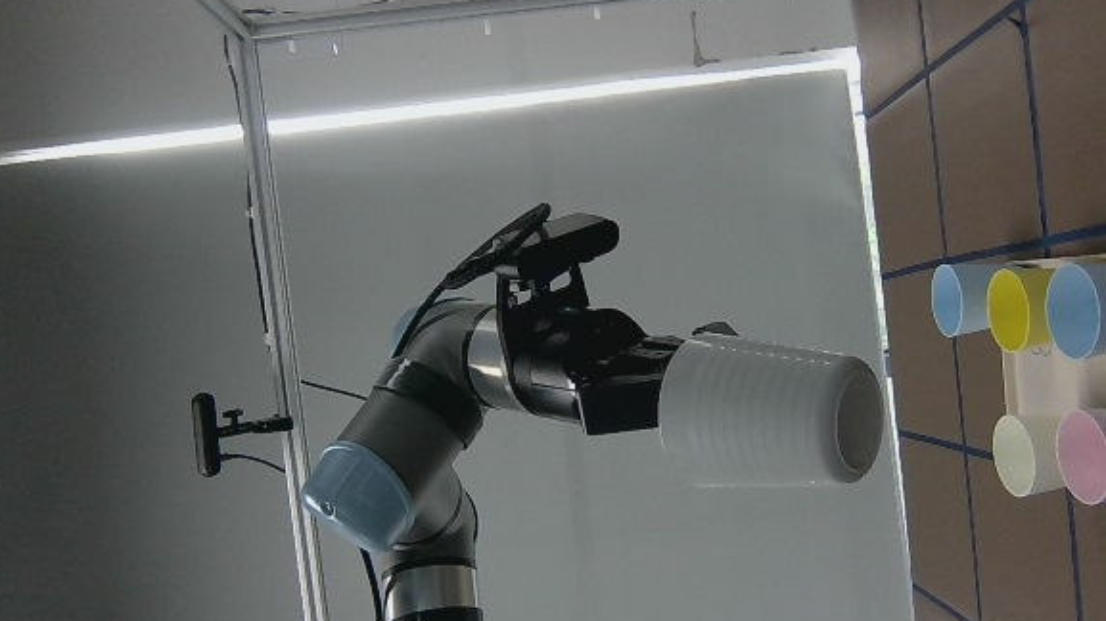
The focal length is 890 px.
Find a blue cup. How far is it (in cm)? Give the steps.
Position in the image: (961, 284)
Endpoints: (967, 265), (967, 332)
Size in the image = 332 - 265 = 67 px
True size ≈ 6.9 cm
Depth = focal length · true size / size in the image = 890 · 6.9 / 67 = 91.7 cm
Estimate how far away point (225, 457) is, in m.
1.418
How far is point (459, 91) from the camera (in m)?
1.737
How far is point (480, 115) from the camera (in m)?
1.739
